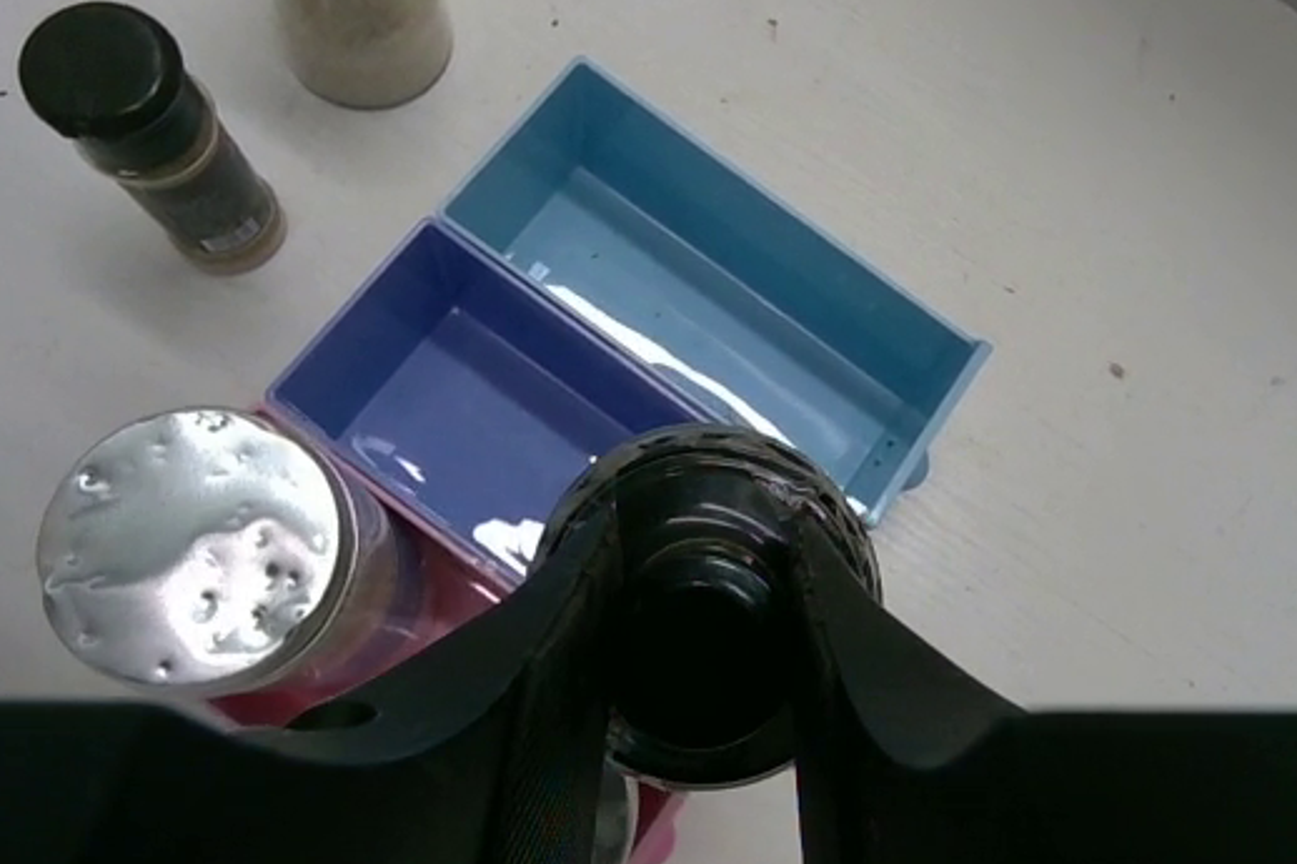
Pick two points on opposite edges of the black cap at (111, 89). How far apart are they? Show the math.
Real size: about 3.9 cm
Edge pixels: (65, 136), (168, 33)
Apparent size = sqrt((168 - 65)^2 + (136 - 33)^2) = 146 px
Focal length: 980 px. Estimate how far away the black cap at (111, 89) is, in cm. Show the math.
Depth = focal length * real size / apparent size = 980 * 3.9 / 146 = 26.2 cm
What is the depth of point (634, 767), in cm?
13.5
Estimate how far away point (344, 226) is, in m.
0.37
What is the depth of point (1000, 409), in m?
0.40
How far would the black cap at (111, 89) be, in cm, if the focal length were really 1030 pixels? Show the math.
Depth = focal length * real size / apparent size = 1030 * 3.9 / 146 = 27.5 cm
